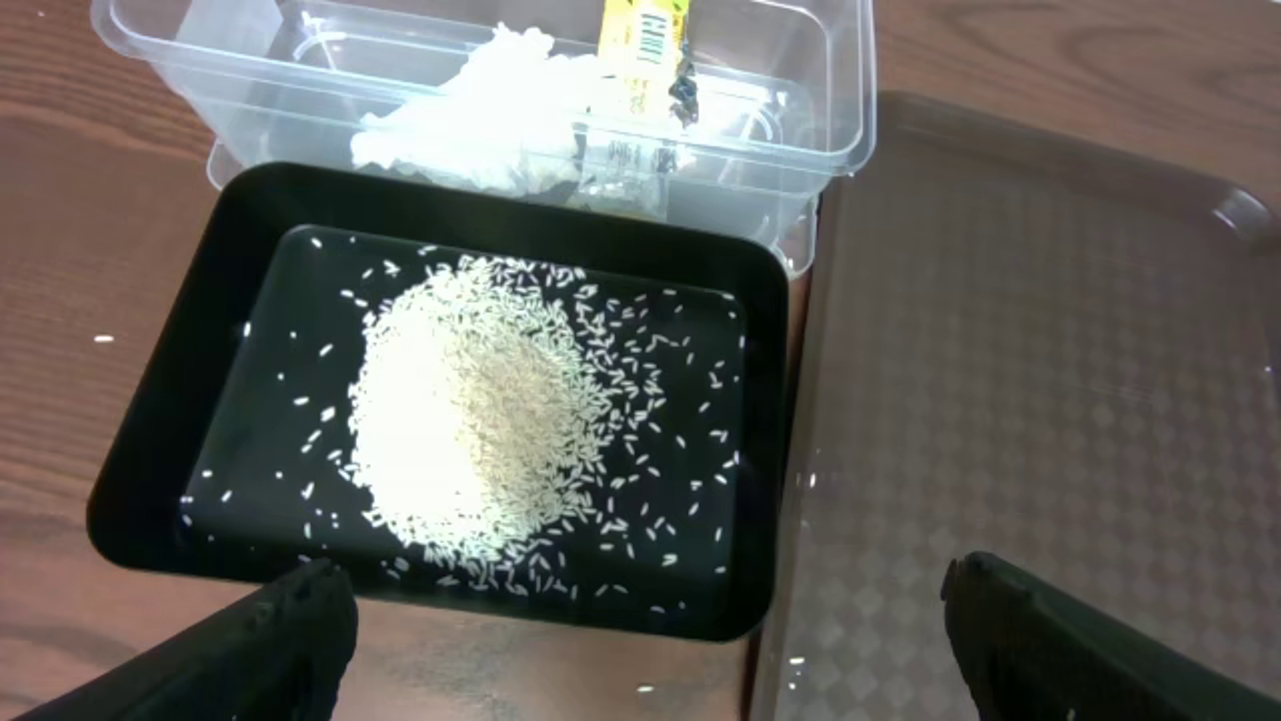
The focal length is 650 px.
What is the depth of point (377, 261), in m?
0.340
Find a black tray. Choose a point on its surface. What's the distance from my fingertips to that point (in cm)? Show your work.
Where the fingertips would meet: at (638, 592), depth: about 9.5 cm
Black tray: at (215, 421), depth: about 30.2 cm
Ahead = object depth - fingertip depth = 30.2 - 9.5 = 20.7 cm
Right of the fingertips: about -20.1 cm
Down from the fingertips: about -0.6 cm
Distance = sqrt(ahead^2 + right^2 + down^2) = sqrt(20.7^2 + (-20.1)^2 + (-0.6)^2) = 28.9 cm
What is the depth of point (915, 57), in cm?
44.4
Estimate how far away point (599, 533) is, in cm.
30.6
